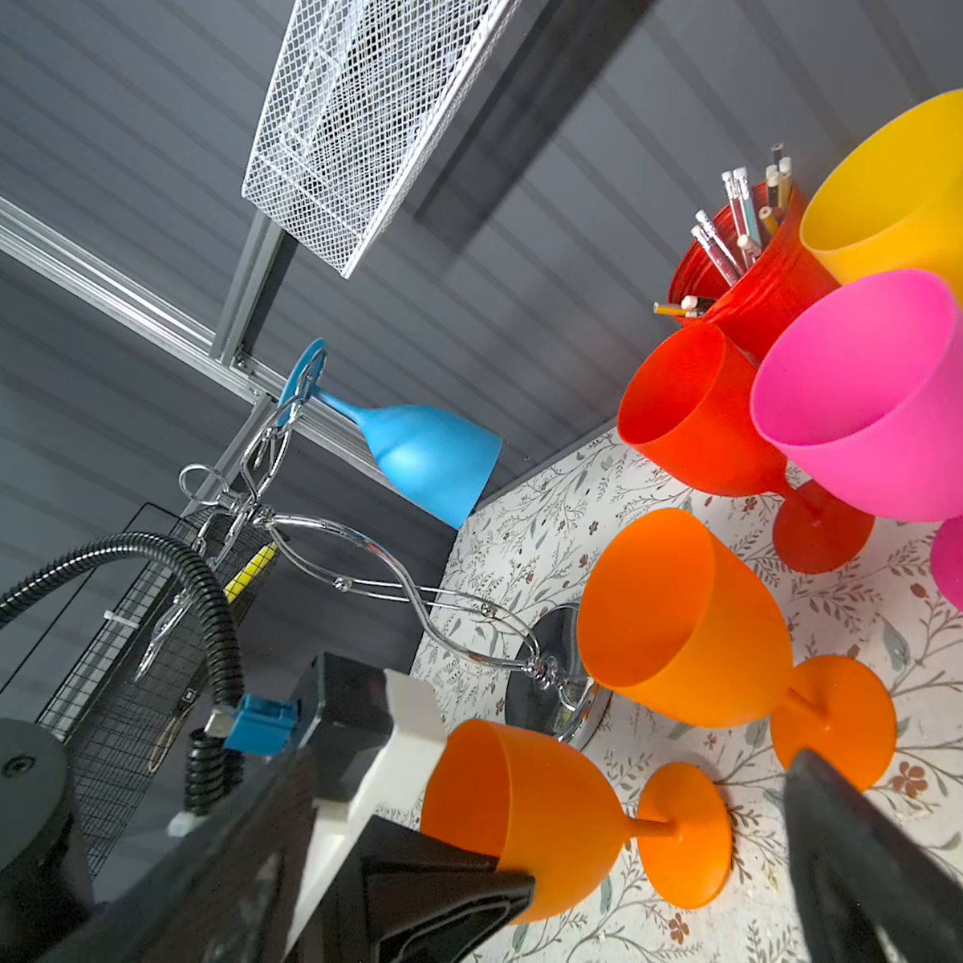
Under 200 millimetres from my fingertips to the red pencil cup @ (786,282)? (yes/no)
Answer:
no
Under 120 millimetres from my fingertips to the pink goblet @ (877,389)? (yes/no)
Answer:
no
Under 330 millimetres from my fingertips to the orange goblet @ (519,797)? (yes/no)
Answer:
yes
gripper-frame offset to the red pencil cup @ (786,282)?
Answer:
156 millimetres to the right; 33 millimetres up; 293 millimetres forward
